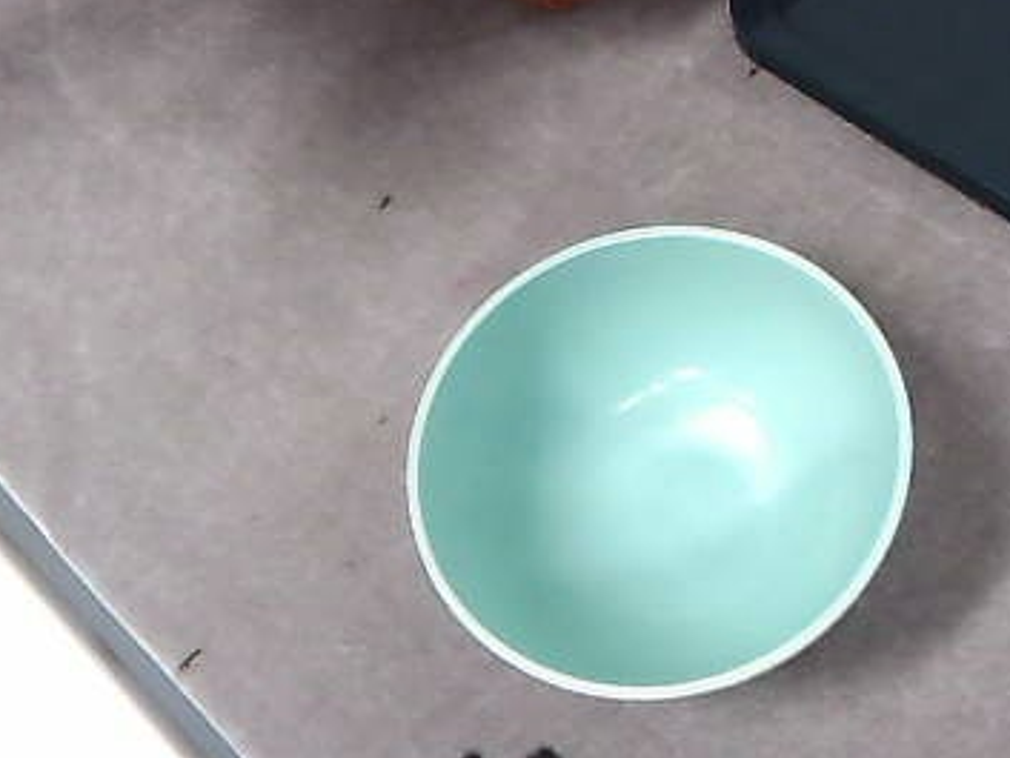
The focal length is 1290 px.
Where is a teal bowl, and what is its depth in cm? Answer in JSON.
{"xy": [662, 467], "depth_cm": 36.0}
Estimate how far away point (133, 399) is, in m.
0.421
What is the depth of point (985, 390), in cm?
34.4
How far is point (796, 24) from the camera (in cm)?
39.5
